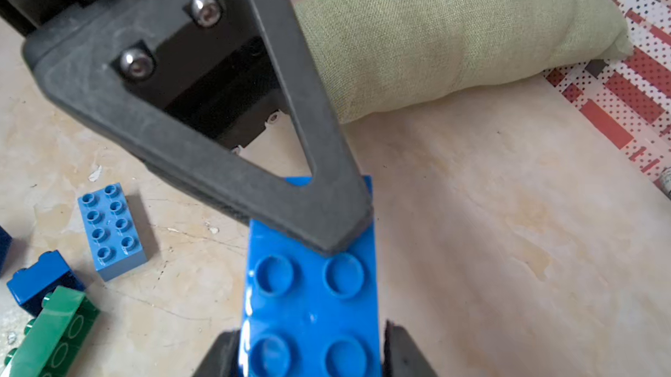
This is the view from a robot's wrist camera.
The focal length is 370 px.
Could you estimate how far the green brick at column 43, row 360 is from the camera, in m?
Roughly 0.213 metres.
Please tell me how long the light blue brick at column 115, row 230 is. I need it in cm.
Roughly 6.8 centimetres.
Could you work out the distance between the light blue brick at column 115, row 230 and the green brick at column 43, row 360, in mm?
Roughly 87 millimetres.
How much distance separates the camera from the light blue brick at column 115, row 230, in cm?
Roughly 27.9 centimetres.
